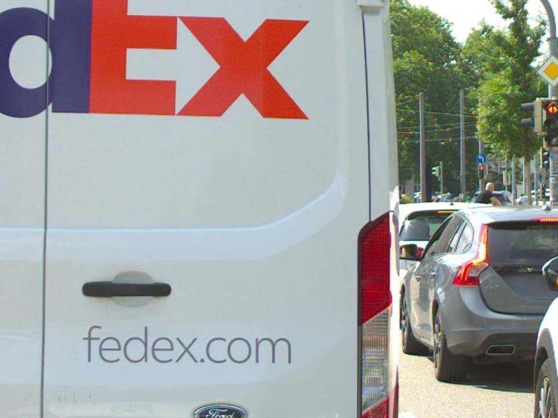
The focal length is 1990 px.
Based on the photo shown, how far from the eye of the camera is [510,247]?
52.7 feet

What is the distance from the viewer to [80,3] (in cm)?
535

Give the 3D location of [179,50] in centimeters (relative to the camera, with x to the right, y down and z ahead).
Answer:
(-27, -43, 538)

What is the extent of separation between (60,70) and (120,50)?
18 centimetres

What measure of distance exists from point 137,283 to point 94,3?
2.50ft

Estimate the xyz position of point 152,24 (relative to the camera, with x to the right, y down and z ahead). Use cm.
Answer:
(-34, -49, 534)

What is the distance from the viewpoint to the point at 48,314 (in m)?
5.29

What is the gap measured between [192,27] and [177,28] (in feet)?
0.15

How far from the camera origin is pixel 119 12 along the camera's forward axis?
537 cm

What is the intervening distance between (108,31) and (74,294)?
707 millimetres

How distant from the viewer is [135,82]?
17.4 ft

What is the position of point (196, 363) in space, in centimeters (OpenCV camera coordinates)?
(-22, 41, 530)

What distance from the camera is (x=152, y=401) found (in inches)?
207

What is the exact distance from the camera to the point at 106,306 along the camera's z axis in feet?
17.4

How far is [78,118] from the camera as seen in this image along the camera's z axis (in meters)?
5.31

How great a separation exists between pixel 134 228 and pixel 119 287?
0.16 meters

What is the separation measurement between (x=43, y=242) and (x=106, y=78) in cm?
47

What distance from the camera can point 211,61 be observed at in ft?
17.6
